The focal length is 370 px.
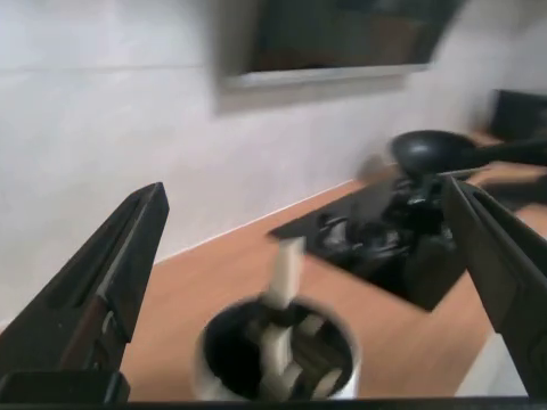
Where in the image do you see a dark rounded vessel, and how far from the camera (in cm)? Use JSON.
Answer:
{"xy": [433, 148], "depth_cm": 121.3}

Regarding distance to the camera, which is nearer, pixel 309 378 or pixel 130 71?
pixel 309 378

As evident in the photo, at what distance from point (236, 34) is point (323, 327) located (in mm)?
687

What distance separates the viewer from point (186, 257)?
2.777ft

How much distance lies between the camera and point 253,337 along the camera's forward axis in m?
0.358

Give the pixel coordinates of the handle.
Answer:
(282, 273)

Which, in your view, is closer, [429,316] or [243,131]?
[429,316]

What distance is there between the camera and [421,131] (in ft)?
4.173

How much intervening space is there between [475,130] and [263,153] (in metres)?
1.398

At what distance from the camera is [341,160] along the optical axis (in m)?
1.284

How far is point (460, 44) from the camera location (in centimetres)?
147.4

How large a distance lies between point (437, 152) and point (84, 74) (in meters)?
1.032

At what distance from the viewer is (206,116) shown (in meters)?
0.836

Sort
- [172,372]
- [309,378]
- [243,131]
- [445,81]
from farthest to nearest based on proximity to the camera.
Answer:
1. [445,81]
2. [243,131]
3. [172,372]
4. [309,378]

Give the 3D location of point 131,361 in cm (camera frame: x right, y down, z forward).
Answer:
(-21.2, 23.4, 55.0)

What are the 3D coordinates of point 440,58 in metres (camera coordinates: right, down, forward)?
(0.634, -0.556, 1.396)

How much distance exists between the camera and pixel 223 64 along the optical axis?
0.822 m

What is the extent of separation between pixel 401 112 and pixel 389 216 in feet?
1.716

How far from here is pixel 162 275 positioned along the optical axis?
2.530 ft
